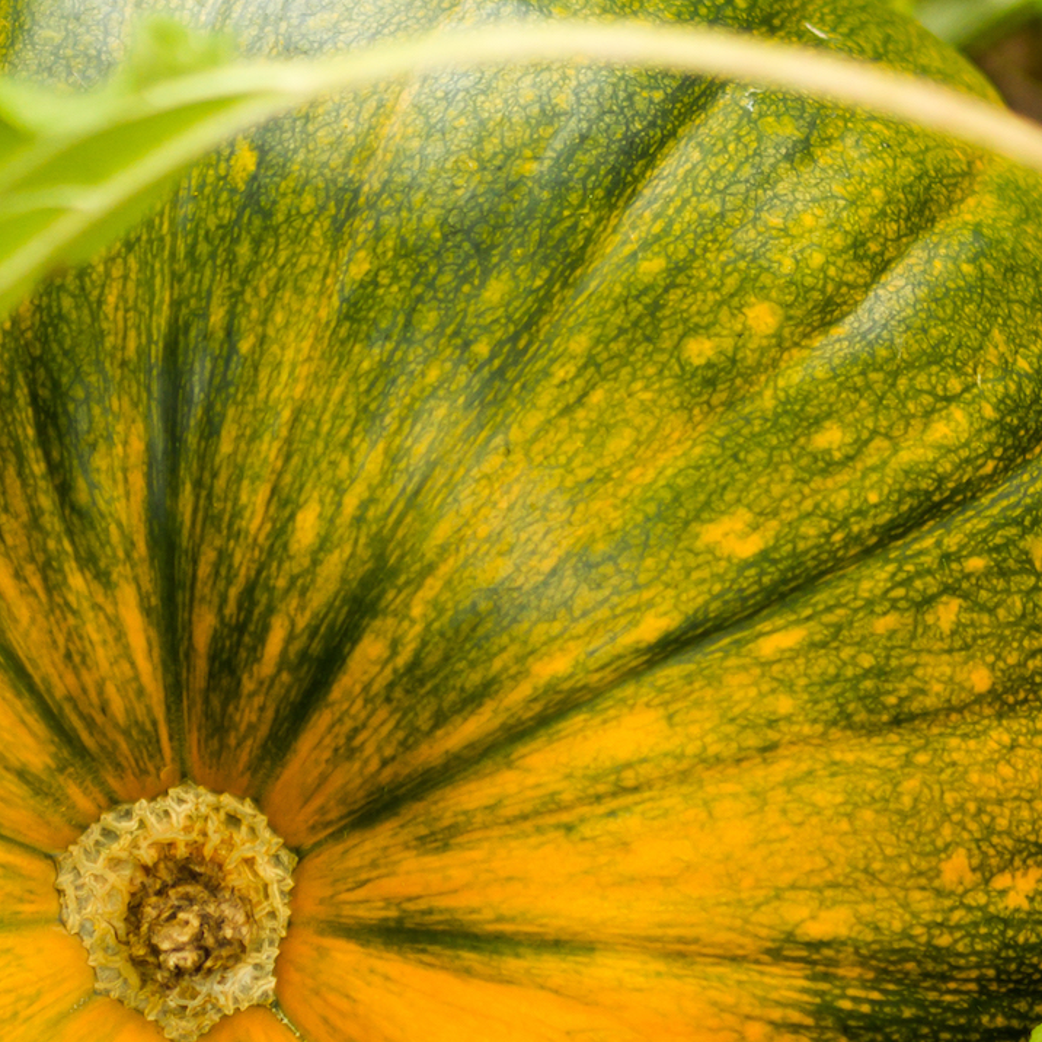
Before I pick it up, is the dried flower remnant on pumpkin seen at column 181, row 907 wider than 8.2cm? nope
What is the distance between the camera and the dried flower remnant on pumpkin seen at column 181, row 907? approx. 54.8cm
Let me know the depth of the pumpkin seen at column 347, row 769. approx. 54.9cm
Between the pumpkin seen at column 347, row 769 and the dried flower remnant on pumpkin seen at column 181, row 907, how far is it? approx. 3.8cm
